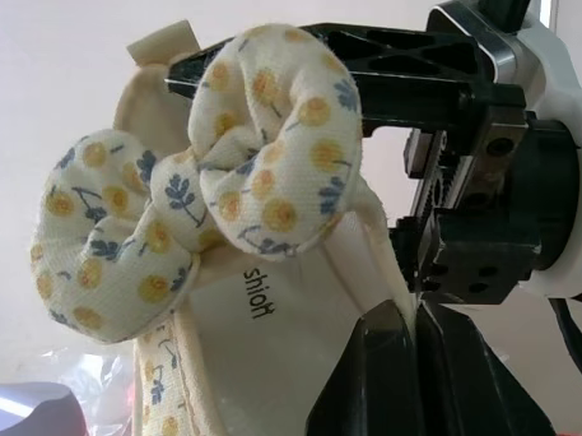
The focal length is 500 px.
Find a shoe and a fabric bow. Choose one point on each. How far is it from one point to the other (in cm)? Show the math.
Shoe: at (195, 232), depth ≈ 10.1 cm
Fabric bow: at (266, 177), depth ≈ 7.3 cm
Offset across the image ≈ 2.0 cm
Depth offset = 10.1 - 7.3 = 2.8 cm
Straight-line distance = √(offset across the image² + depth offset²) = √(2.0² + 2.8²) = 3.4 cm
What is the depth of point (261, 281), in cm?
12.6
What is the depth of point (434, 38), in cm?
11.5
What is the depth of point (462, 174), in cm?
13.2
